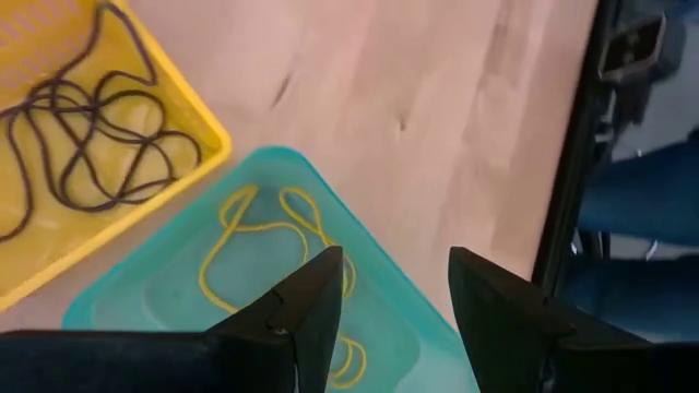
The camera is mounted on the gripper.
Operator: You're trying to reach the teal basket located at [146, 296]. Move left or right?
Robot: left
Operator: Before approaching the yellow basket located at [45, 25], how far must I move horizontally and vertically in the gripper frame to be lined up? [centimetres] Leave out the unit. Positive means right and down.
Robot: (-16.0, -7.7)
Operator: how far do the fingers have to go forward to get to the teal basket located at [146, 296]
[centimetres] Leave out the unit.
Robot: 7.8
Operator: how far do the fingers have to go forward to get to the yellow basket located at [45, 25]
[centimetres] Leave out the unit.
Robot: 9.2
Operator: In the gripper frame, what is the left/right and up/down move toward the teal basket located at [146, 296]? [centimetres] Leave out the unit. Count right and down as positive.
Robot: (-13.1, 6.8)
